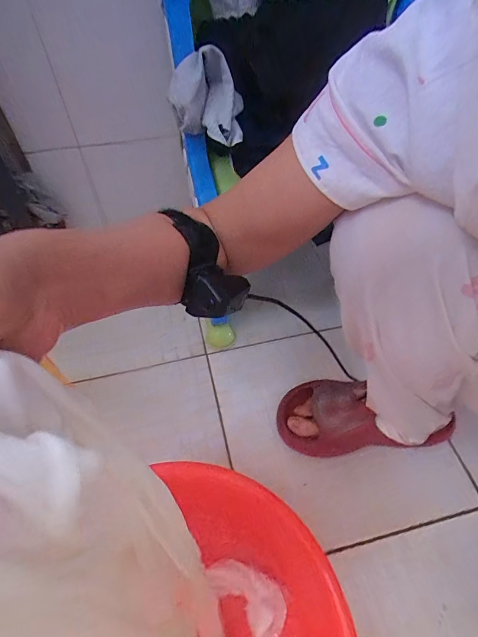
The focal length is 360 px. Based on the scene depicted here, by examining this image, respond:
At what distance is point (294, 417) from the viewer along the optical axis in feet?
1.757

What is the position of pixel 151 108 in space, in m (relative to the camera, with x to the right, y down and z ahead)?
(-0.166, -0.400, 0.691)

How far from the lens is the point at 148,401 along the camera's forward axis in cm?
58.2

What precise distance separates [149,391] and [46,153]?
0.433 meters

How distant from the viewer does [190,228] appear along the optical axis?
1.011ft

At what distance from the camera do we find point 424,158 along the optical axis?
18.5 centimetres

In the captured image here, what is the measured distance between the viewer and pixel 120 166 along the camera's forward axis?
69.3 cm

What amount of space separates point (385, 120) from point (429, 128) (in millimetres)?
25

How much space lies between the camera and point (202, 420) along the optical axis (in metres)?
0.567

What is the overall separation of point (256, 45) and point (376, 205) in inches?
14.01

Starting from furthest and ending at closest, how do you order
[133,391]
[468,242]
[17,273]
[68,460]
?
[133,391] > [468,242] > [17,273] > [68,460]

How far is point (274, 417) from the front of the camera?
1.881 feet

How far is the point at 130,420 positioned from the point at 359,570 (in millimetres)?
368

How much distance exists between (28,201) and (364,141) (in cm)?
58.4

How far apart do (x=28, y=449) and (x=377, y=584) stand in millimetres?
493

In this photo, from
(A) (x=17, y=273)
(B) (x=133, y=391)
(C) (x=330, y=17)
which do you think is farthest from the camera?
(B) (x=133, y=391)

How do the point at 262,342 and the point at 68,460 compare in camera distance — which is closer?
the point at 68,460

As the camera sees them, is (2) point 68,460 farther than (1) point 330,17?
No

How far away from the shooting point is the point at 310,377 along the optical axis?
603 mm

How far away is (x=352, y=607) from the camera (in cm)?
43.2

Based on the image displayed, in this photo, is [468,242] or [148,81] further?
[148,81]

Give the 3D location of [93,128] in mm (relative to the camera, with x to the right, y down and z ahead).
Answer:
(-233, -305, 581)

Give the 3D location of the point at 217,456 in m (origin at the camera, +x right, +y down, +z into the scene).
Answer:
(-0.032, 0.206, 0.543)
